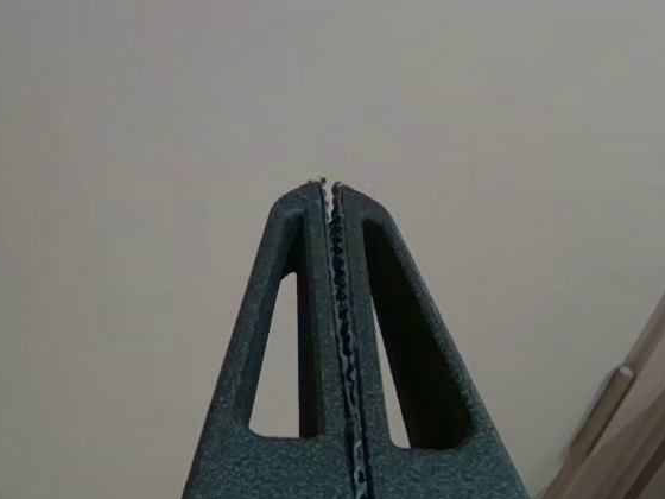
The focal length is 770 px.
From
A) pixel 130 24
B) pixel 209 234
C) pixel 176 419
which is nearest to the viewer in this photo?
pixel 130 24

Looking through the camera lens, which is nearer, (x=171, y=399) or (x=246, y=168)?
(x=246, y=168)

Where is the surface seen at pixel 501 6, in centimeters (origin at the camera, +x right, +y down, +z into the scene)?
(11.4, -16.8, 54.4)

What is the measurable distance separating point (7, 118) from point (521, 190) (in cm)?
40.8

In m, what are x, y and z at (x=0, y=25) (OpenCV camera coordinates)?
(-0.235, -0.158, 0.515)

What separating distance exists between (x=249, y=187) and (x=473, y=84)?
0.611 ft

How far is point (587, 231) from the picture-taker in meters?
0.67

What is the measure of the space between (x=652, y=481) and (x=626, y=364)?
0.17m

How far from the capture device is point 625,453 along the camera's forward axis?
83.9 cm

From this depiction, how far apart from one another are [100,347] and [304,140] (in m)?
0.28

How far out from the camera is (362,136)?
1.945ft

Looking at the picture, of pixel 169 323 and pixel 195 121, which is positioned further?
pixel 169 323

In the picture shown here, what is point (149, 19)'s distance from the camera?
0.52 metres

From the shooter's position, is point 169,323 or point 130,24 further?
point 169,323

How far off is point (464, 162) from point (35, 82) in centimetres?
33.3

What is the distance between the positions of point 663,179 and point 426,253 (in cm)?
19.5

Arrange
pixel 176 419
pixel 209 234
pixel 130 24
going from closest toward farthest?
pixel 130 24 → pixel 209 234 → pixel 176 419

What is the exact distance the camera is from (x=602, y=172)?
0.63 metres

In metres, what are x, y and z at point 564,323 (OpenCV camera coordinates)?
(0.210, 0.069, 0.732)

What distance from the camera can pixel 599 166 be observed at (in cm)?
62.9

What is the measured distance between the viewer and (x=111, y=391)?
0.73 metres

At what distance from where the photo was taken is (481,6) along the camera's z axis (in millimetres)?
542

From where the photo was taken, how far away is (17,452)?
776 millimetres
